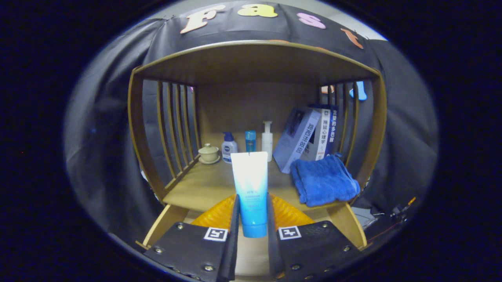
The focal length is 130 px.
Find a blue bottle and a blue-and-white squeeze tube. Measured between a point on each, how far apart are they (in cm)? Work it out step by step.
Blue bottle: at (250, 141), depth ~ 48.0 cm
Blue-and-white squeeze tube: at (250, 188), depth ~ 12.8 cm
Difference in the image plane ~ 7.3 cm
Depth difference = 48.0 - 12.8 = 35.2 cm
Total distance = sqrt(difference in the image plane**2 + depth difference**2) = sqrt(7.3**2 + 35.2**2) = 35.9 cm
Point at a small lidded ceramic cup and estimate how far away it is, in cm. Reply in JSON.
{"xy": [208, 152], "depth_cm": 47.4}
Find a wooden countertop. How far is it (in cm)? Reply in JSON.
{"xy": [204, 184], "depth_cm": 36.4}
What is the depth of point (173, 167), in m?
0.334
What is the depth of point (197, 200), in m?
0.289
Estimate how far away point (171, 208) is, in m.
0.271
